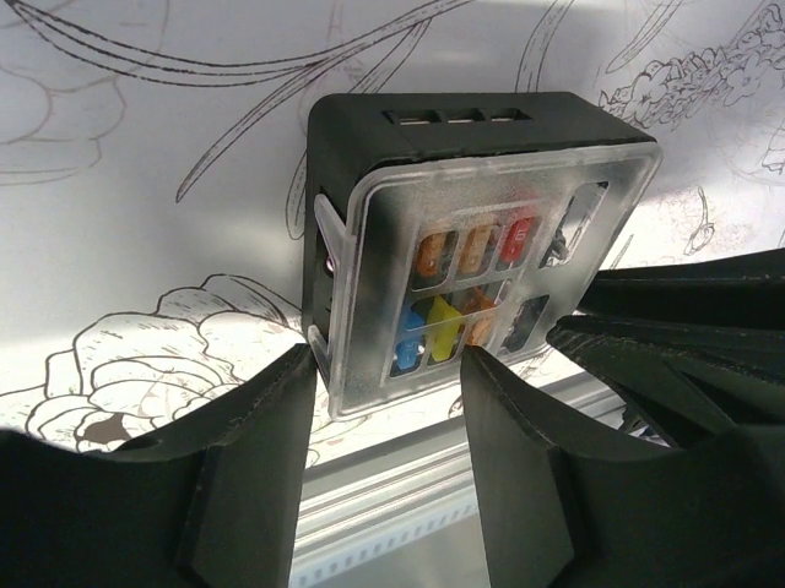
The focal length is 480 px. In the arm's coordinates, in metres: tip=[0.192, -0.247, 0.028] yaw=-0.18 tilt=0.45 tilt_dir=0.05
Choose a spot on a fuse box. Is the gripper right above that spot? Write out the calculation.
Fuse box: pixel (467, 214)
Going straight down, the gripper lands at: (373, 353)
Offset right in the picture ≈ 0.019 m
Offset up in the picture ≈ 0.055 m
Picture right, in the arm's axes = (cos(yaw), sin(yaw)) = (cos(-0.18), sin(-0.18)) = (0.984, -0.179)
Picture up, in the arm's axes = (-sin(yaw), cos(yaw)) = (0.179, 0.984)
Move = offset right × picture right + offset up × picture up = 0.019 × (0.984, -0.179) + 0.055 × (0.179, 0.984) = (0.029, 0.051) m
Target = tip + move = (0.192, -0.247) + (0.029, 0.051) = (0.221, -0.196) m
Length of the move = √(0.029² + 0.051²) = 0.059 m
Lined up (within 0.02 m)? 0.059 ≥ 0.02, so no
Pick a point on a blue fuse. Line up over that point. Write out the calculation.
Blue fuse: pixel (407, 349)
Going straight down, the gripper lands at: (373, 353)
Offset right in the picture ≈ 0.006 m
Offset up in the picture ≈ 0.014 m
Picture right, in the arm's axes = (cos(yaw), sin(yaw)) = (cos(-0.18), sin(-0.18)) = (0.984, -0.179)
Picture up, in the arm's axes = (-sin(yaw), cos(yaw)) = (0.179, 0.984)
Move = offset right × picture right + offset up × picture up = 0.006 × (0.984, -0.179) + 0.014 × (0.179, 0.984) = (0.008, 0.013) m
Target = tip + move = (0.192, -0.247) + (0.008, 0.013) = (0.200, -0.234) m
Length of the move = √(0.008² + 0.013²) = 0.015 m
Already lined up (within 0.02 m)? 0.015 < 0.02, so yes
